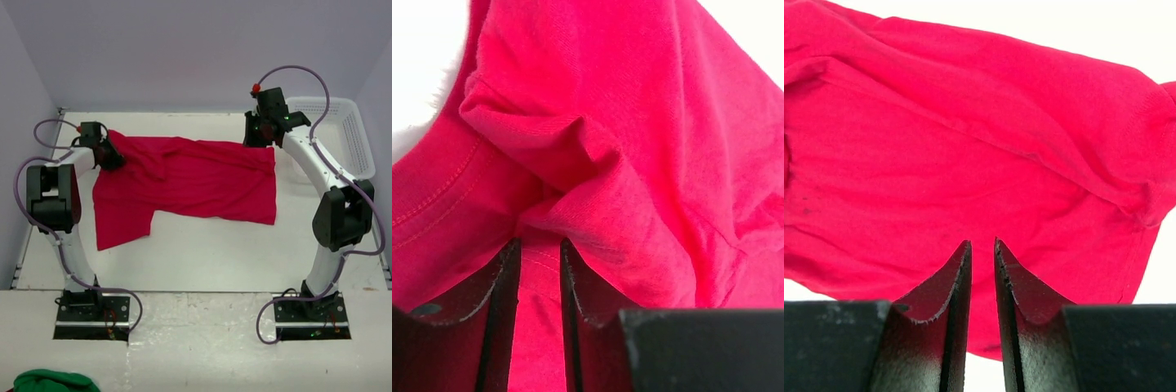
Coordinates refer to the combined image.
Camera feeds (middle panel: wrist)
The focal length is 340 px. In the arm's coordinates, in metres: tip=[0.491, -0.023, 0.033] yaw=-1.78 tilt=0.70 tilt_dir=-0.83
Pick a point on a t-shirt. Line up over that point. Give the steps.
T-shirt: at (636, 125)
Spot straight below the gripper: (529, 253)
Error right in the picture ≈ 0.043 m
Error up in the picture ≈ 0.058 m
Picture right, in the arm's axes = (cos(yaw), sin(yaw)) = (cos(-1.78), sin(-1.78)) = (-0.208, -0.978)
Picture up, in the arm's axes = (-sin(yaw), cos(yaw)) = (0.978, -0.208)
Move = error right × picture right + error up × picture up = 0.043 × (-0.208, -0.978) + 0.058 × (0.978, -0.208) = (0.048, -0.054) m
Goal = tip + move = (0.491, -0.023) + (0.048, -0.054) = (0.539, -0.077) m
Length of the move = √(0.048² + (-0.054)²) = 0.072 m
Lined up before the move (within 0.02 m)? 0.072 ≥ 0.02, so no
